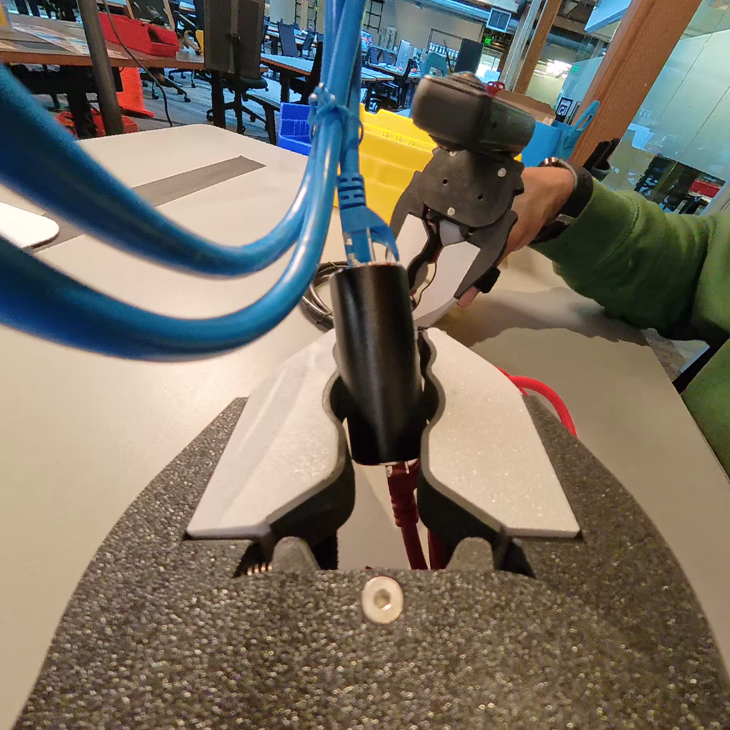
Q1. Tell me the distance from the viewpoint to the point at x=668, y=63. I need it in cm. Use a full sentence.
A1. In this image, the depth of the point at x=668, y=63 is roughly 330.1 cm.

Q2. Please verify whether the lens is less than 45 cm from the point at x=133, y=432.
A2. yes

Q3. Estimate how far from the lens the point at x=18, y=21 is. I need it in cm. Use a full sentence.
A3. Looking through the camera, the point at x=18, y=21 is about 165.9 cm away.

Q4. How far from the camera would you say the black switch located at x=374, y=359 is in cm? Use a full sentence.
A4. The black switch located at x=374, y=359 appears at a camera distance of 8.7 cm.

Q5. Of the two, the point at x=680, y=207 and the point at x=298, y=203, which is closest to the camera? Use a full sentence.
A5. Between the point at x=680, y=207 and the point at x=298, y=203, the lens is nearest to the point at x=298, y=203.

Q6. What's the depth of the point at x=302, y=524 in this frame in cm? Use a full sentence.
A6. Looking through the camera, the point at x=302, y=524 is about 6.8 cm away.

